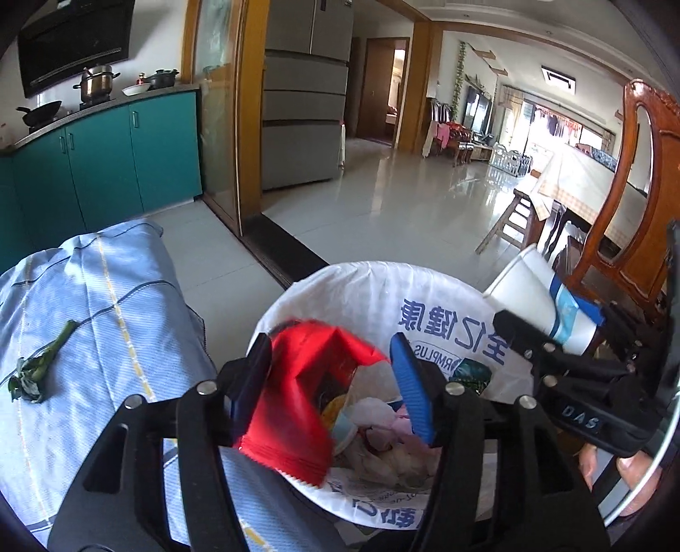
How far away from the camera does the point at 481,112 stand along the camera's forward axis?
12.987 ft

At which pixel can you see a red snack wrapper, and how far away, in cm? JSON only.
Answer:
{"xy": [298, 404], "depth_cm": 9.7}

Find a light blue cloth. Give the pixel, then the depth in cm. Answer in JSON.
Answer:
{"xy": [106, 297], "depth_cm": 19.8}

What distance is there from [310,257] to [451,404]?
3.592 feet

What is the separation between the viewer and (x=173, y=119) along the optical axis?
1130mm

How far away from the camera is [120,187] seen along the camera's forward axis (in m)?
1.109

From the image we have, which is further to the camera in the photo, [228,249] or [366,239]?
[366,239]

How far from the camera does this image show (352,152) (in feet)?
10.203

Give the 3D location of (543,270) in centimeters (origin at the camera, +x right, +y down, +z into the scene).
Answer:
(15.5, -0.2, 14.3)

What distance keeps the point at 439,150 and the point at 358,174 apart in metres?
2.070

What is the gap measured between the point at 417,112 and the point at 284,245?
345.8 centimetres

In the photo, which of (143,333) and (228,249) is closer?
(143,333)

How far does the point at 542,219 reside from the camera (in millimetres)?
842

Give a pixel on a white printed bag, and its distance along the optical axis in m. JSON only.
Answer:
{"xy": [361, 289], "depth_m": 0.312}

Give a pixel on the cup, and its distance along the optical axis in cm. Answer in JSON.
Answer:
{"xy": [531, 306], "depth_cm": 12.7}

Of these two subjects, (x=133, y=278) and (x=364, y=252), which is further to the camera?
(x=364, y=252)

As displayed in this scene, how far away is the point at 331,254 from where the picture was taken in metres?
1.208

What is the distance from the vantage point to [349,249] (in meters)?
1.263

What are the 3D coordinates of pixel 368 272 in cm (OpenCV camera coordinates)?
(4.6, 0.0, 30.5)

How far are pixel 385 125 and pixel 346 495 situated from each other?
5.256 m

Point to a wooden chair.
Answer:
[638, 212]

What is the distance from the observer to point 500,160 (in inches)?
153.59

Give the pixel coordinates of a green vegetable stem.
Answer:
(34, 374)
